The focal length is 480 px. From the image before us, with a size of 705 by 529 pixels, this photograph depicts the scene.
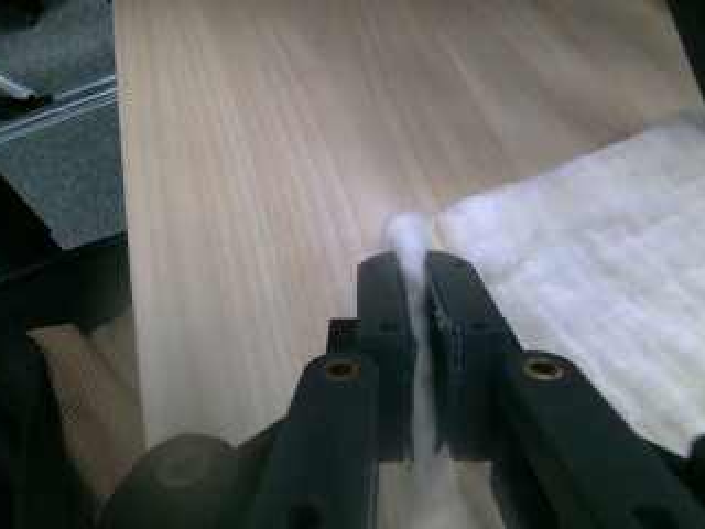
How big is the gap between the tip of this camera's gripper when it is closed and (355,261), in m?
0.018

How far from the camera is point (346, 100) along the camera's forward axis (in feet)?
0.490

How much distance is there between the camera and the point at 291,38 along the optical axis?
166 mm

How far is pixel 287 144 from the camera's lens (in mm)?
145

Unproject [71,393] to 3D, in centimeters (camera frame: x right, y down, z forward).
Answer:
(-12.2, 5.6, 21.1)

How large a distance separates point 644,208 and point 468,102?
0.191 feet

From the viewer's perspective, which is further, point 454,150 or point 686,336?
point 454,150

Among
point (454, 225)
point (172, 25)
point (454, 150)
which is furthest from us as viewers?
point (172, 25)

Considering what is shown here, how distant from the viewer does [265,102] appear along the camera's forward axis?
0.155 metres

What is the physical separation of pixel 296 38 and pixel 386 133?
0.055 m

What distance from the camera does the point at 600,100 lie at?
0.134m

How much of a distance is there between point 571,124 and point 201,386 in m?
0.121

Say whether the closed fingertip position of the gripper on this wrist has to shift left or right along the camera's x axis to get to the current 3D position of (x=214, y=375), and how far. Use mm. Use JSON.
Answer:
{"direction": "left", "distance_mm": 46}

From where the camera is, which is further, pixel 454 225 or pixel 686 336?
pixel 454 225

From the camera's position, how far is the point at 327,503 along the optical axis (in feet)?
0.153

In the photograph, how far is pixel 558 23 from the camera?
15.0 cm

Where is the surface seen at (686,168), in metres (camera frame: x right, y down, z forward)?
(0.089, -0.026, 0.124)

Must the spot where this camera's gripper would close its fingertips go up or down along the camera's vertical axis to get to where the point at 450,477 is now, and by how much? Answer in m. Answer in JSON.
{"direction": "down", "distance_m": 0.032}

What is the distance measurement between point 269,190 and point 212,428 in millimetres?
66

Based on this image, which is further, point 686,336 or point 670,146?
point 670,146

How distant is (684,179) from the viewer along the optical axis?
0.123 m

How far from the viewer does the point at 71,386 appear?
0.698 ft

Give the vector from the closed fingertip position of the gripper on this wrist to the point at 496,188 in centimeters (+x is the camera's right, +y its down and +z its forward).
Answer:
(2.6, -2.7, 1.5)

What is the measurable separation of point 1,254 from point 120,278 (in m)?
0.114

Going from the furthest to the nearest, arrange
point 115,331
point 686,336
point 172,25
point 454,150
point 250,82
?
1. point 115,331
2. point 172,25
3. point 250,82
4. point 454,150
5. point 686,336

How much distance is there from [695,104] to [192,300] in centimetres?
14.7

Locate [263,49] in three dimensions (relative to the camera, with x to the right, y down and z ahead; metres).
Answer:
(-0.031, -0.074, 0.166)
